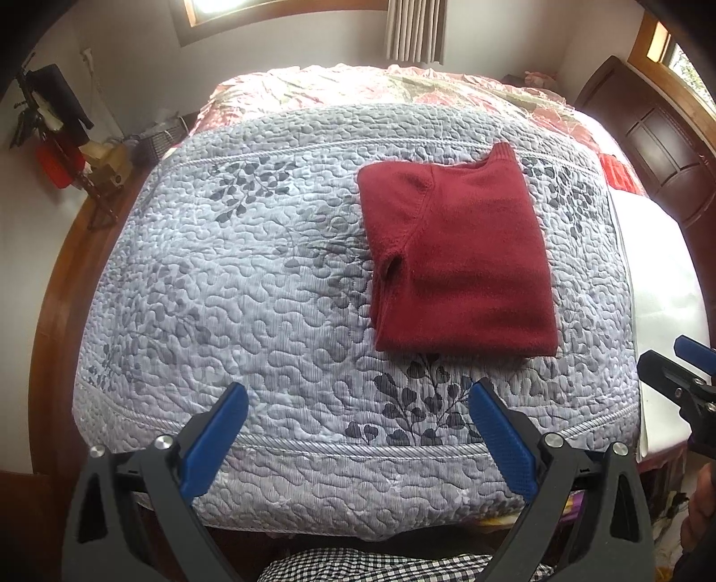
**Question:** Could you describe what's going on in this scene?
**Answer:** A folded red knitted garment lies on a grey quilted bed cover with a leafy pattern, in a bedroom with pale walls and wooden trim. Gripper jaws with blue pads reach in from the bottom of the view, and a bunched floral fabric lies along the far side of the bed.

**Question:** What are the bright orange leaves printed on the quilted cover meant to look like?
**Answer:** The leaves printed on the cover are dark grey, not bright orange, and they look like leafy sprigs.

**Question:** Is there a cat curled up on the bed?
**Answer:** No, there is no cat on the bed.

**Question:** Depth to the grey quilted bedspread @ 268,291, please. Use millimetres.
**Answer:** The range from the camera to the grey quilted bedspread @ 268,291 is 335 millimeters.

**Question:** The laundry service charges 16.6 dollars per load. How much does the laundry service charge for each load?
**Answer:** 16.6 dollars

